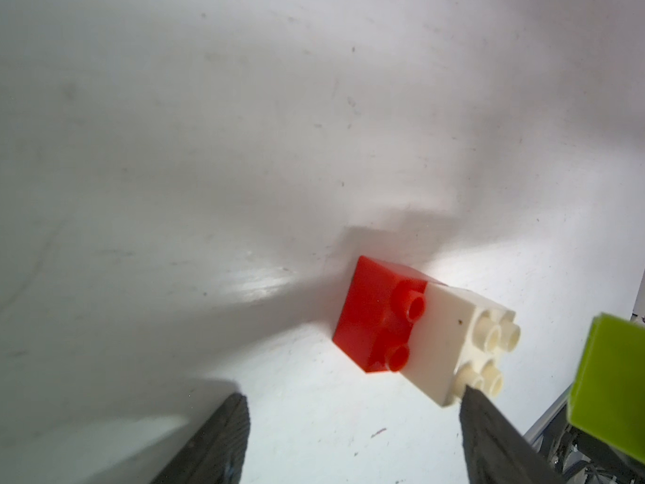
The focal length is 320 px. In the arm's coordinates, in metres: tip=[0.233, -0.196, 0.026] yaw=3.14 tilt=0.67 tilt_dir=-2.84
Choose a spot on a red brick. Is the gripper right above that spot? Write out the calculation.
Red brick: at (374, 315)
Going straight down, the gripper lands at: (321, 366)
Gap right in the picture ≈ 0.012 m
Gap up in the picture ≈ 0.021 m
Picture right, in the arm's axes = (cos(yaw), sin(yaw)) = (cos(3.14), sin(3.14)) = (-1.000, 0.002)
Picture up, in the arm's axes = (-sin(yaw), cos(yaw)) = (-0.002, -1.000)
Move = gap right × picture right + gap up × picture up = 0.012 × (-1.000, 0.002) + 0.021 × (-0.002, -1.000) = (-0.012, -0.021) m
Goal = tip + move = (0.233, -0.196) + (-0.012, -0.021) = (0.221, -0.217) m
Distance to move = √((-0.012)² + (-0.021)²) = 0.024 m
Lined up (within 0.02 m)? 0.024 ≥ 0.02, so no
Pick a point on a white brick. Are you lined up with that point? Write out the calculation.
White brick: at (461, 340)
Going straight down, the gripper lands at: (321, 366)
Gap right in the picture ≈ 0.028 m
Gap up in the picture ≈ 0.018 m
Picture right, in the arm's axes = (cos(yaw), sin(yaw)) = (cos(3.14), sin(3.14)) = (-1.000, 0.002)
Picture up, in the arm's axes = (-sin(yaw), cos(yaw)) = (-0.002, -1.000)
Move = gap right × picture right + gap up × picture up = 0.028 × (-1.000, 0.002) + 0.018 × (-0.002, -1.000) = (-0.028, -0.018) m
Goal = tip + move = (0.233, -0.196) + (-0.028, -0.018) = (0.205, -0.214) m
Distance to move = √((-0.028)² + (-0.018)²) = 0.033 m
Lined up (within 0.02 m)? 0.033 ≥ 0.02, so no
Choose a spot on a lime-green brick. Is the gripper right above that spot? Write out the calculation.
Lime-green brick: at (618, 390)
Going straight down, the gripper lands at: (321, 366)
Gap right in the picture ≈ 0.053 m
Gap up in the picture ≈ 0.011 m (measured in the arm's xy plane; from this camera angle, the point appears below the landing spot)
Picture right, in the arm's axes = (cos(yaw), sin(yaw)) = (cos(3.14), sin(3.14)) = (-1.000, 0.002)
Picture up, in the arm's axes = (-sin(yaw), cos(yaw)) = (-0.002, -1.000)
Move = gap right × picture right + gap up × picture up = 0.053 × (-1.000, 0.002) + 0.011 × (-0.002, -1.000) = (-0.053, -0.011) m
Goal = tip + move = (0.233, -0.196) + (-0.053, -0.011) = (0.180, -0.207) m
Distance to move = √((-0.053)² + (-0.011)²) = 0.054 m
Lined up (within 0.02 m)? 0.054 ≥ 0.02, so no
